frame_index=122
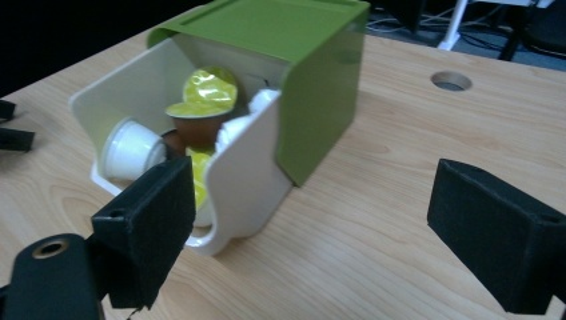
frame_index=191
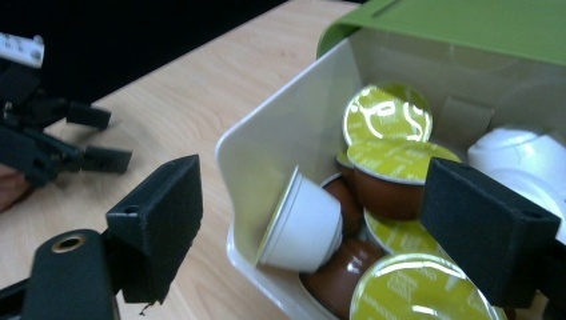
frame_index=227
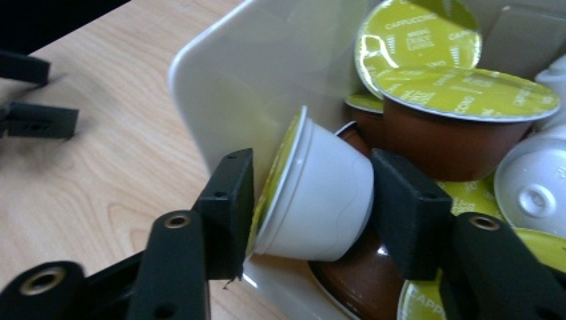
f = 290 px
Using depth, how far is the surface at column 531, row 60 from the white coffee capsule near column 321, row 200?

Approximately 123 mm.

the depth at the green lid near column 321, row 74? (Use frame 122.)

Approximately 219 mm.

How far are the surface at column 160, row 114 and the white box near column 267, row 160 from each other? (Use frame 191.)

Approximately 248 mm.

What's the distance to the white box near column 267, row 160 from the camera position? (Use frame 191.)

Approximately 154 mm.

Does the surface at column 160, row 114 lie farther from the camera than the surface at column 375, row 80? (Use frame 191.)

Yes.

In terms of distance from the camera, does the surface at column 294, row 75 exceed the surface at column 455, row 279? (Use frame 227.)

Yes.

